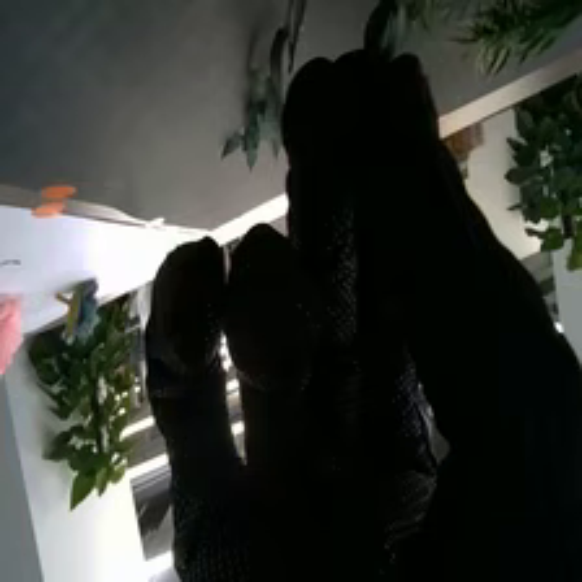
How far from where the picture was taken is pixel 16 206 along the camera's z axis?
138mm

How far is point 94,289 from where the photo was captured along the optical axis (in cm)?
31.2

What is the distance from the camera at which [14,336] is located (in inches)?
9.97

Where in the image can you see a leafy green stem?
(383, 27)
